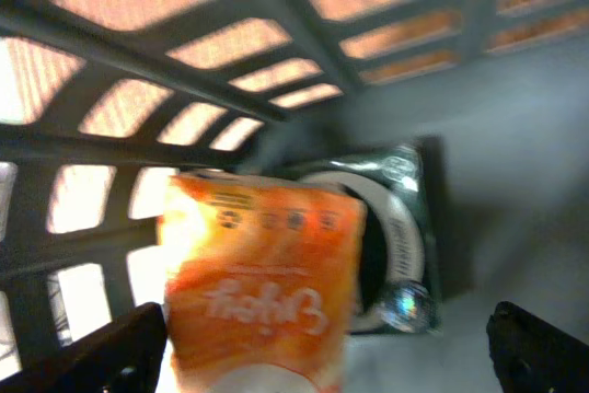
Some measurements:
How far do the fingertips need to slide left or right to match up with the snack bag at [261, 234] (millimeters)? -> For the snack bag at [261, 234]: 15mm to the left.
